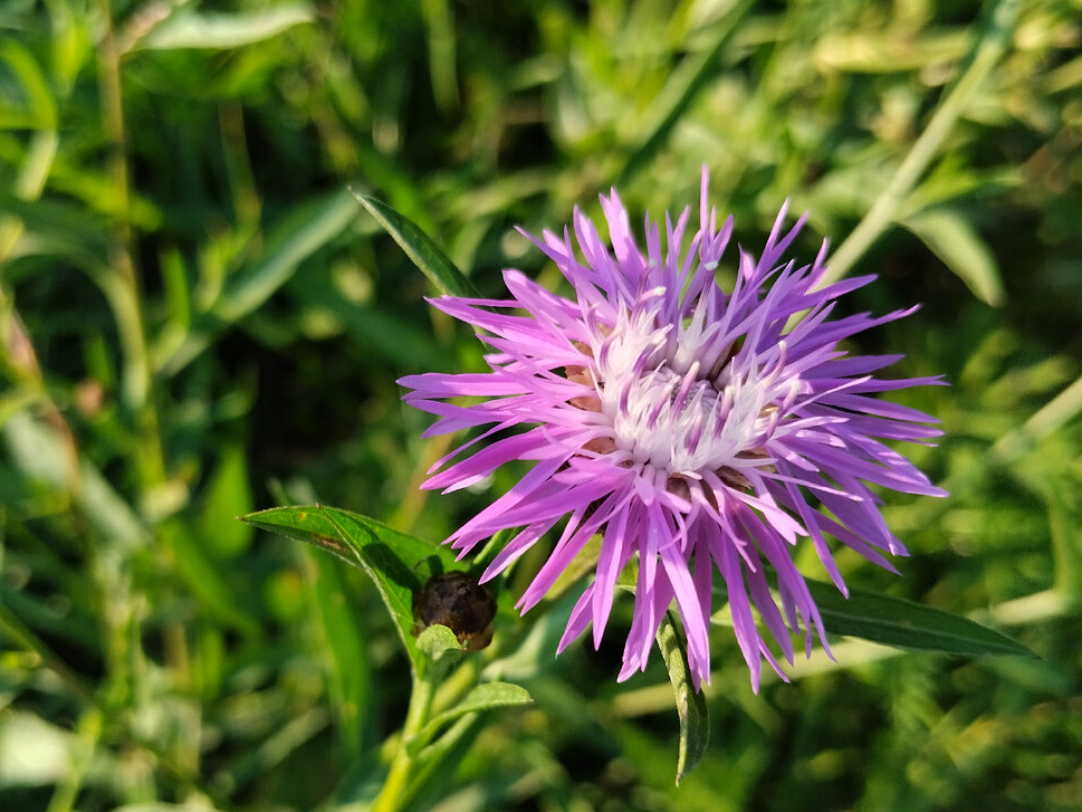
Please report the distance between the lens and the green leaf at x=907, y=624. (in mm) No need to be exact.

100

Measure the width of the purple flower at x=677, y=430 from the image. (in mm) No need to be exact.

43

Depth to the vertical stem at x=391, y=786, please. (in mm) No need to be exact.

110

